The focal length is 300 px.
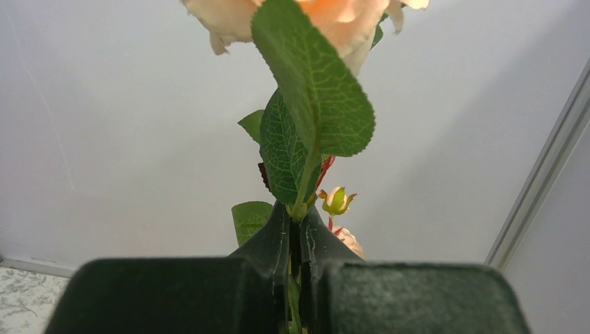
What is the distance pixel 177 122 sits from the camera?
59.8 cm

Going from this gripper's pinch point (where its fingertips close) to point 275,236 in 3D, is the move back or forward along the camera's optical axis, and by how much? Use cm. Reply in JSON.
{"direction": "back", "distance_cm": 5.3}

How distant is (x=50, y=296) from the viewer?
0.673 m

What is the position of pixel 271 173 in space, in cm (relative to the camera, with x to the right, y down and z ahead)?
(-1.0, 0.1, 11.3)

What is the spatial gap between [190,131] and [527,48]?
636 millimetres

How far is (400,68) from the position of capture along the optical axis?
54.4 centimetres

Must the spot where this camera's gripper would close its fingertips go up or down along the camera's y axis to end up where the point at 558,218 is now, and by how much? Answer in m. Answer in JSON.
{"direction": "down", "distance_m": 0.070}

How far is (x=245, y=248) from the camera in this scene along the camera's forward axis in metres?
0.087

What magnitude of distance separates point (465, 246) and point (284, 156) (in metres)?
0.707

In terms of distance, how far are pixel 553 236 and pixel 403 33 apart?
0.464 m

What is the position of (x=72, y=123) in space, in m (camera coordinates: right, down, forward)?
(-0.461, -0.096, 0.609)

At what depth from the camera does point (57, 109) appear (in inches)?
23.60

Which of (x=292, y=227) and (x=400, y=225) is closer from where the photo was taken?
(x=292, y=227)

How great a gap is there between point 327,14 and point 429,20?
1.736 ft

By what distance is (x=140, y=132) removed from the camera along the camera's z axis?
1.999ft

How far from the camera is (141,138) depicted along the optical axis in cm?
61.4

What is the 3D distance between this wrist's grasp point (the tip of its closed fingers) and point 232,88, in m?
0.470

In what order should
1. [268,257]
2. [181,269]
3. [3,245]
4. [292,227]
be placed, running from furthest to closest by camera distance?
[3,245] → [292,227] → [268,257] → [181,269]

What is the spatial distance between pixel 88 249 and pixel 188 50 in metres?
0.550

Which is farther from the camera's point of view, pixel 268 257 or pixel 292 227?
pixel 292 227

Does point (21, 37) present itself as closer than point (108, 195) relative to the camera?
Yes

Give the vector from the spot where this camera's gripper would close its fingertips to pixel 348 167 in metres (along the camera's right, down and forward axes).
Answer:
(0.104, -0.025, 0.470)

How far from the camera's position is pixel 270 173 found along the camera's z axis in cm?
11.4

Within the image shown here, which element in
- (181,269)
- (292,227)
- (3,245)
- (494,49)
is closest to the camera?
(181,269)

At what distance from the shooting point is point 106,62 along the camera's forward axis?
1.839 feet

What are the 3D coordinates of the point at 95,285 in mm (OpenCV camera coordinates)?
(-22, 12, 32)

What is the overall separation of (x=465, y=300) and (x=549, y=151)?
72.4 centimetres
